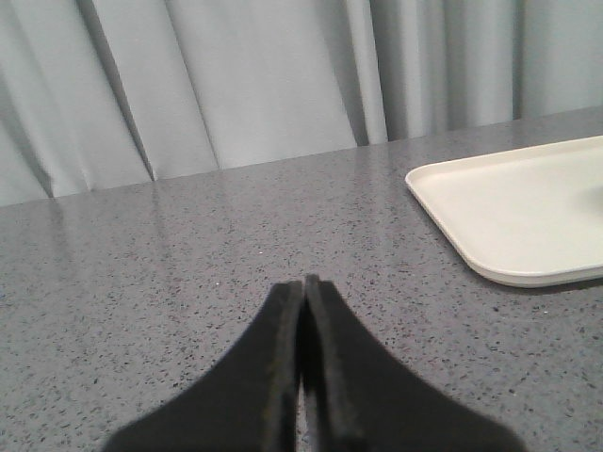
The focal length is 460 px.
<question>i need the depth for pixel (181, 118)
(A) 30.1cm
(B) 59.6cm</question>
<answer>B</answer>
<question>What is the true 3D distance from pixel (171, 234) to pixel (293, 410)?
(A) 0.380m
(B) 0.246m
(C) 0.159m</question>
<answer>A</answer>
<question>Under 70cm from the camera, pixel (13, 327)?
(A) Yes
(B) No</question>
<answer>A</answer>
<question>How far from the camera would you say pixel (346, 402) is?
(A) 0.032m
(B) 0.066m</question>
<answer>B</answer>
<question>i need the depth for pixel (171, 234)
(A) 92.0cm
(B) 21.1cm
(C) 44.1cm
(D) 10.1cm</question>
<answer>C</answer>
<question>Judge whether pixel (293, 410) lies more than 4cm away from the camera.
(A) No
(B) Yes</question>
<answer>B</answer>
